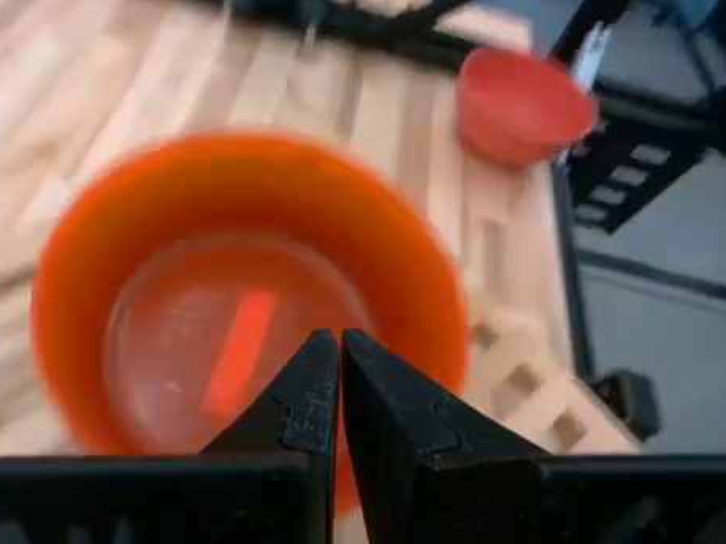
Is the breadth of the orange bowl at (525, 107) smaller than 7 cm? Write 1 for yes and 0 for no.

0

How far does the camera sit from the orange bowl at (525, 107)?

61.7 cm or so.

